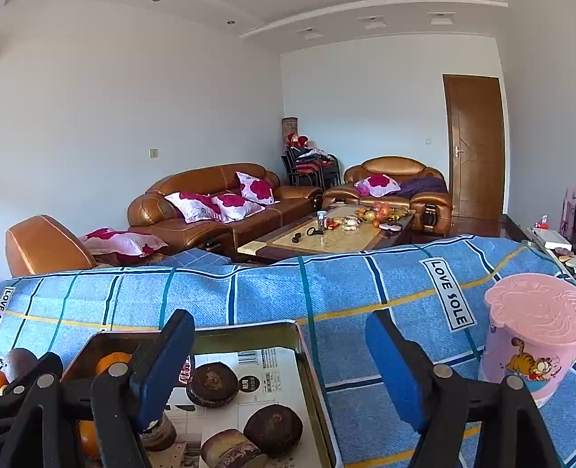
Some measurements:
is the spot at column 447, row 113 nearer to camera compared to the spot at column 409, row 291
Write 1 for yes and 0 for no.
0

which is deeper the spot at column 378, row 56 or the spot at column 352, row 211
the spot at column 378, row 56

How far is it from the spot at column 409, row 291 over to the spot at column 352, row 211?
about 1.92 m

